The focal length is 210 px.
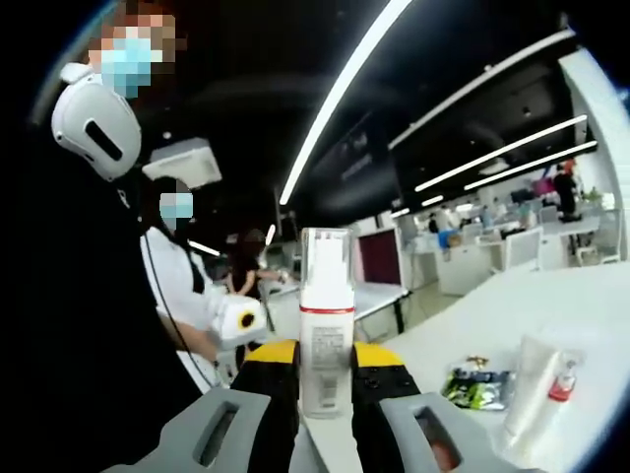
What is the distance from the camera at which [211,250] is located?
377.3 centimetres

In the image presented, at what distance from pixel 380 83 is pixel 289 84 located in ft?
3.56

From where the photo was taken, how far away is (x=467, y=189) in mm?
4245

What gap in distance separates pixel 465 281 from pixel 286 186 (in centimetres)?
350.4

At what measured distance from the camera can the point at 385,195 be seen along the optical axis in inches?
25.10

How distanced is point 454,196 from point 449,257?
2.79m

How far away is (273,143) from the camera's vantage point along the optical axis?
2642 millimetres

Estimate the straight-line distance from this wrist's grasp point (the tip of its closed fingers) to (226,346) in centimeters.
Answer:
19.2

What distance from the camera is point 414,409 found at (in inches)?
1.88

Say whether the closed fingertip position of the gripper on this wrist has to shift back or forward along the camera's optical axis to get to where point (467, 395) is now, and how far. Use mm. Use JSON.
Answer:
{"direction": "forward", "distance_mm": 126}

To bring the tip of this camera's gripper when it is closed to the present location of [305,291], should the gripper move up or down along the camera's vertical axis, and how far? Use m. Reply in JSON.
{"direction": "up", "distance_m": 0.034}

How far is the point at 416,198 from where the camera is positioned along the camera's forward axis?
4951mm

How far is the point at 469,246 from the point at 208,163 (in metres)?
3.52

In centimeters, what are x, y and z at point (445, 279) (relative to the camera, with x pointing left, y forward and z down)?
(-172.9, 270.2, 47.3)

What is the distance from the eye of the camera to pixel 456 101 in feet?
6.86

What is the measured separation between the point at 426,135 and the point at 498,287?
3.34 m

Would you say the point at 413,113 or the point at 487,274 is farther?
the point at 413,113

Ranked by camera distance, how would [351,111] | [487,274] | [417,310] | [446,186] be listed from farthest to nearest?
[446,186] → [417,310] → [351,111] → [487,274]

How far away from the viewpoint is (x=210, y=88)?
1412 millimetres

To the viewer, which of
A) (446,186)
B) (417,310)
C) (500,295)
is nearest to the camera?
(500,295)

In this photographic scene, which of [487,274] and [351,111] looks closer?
[487,274]

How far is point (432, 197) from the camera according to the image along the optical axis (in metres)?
4.80

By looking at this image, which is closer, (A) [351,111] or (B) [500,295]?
(B) [500,295]

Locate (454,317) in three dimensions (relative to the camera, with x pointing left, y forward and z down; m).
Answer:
(-0.462, 0.632, 0.258)

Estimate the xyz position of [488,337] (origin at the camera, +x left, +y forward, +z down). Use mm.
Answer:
(-449, 413, 252)

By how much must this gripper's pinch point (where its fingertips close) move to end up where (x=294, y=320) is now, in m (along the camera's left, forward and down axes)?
(0.316, 1.705, 0.625)

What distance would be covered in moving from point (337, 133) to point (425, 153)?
204.1 cm
